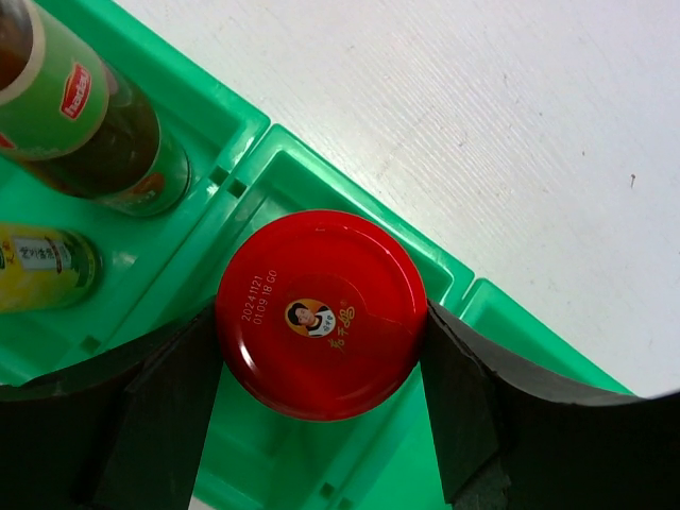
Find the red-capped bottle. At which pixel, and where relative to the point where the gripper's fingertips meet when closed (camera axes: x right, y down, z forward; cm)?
(321, 312), offset (0.1, -0.1, -2.8)

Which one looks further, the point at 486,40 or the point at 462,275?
the point at 486,40

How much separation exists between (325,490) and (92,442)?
0.475 ft

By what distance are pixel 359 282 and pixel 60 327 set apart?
20.2 cm

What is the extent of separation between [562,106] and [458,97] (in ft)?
0.27

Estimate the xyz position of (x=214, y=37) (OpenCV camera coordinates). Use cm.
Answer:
(-7.8, -13.9, 25.6)

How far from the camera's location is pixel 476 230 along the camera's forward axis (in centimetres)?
28.8

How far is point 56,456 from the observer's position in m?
0.06

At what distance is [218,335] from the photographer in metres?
0.13

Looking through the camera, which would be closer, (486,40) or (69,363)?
(69,363)

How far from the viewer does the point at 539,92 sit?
298 millimetres

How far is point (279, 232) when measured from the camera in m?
0.12

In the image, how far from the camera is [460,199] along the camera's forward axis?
0.29 metres

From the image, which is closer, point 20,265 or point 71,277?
point 20,265

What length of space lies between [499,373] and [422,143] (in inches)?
8.84

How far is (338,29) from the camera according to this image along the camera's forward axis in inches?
10.68

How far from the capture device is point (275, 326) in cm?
12.2

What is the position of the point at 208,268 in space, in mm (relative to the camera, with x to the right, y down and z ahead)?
(-68, 4, 214)
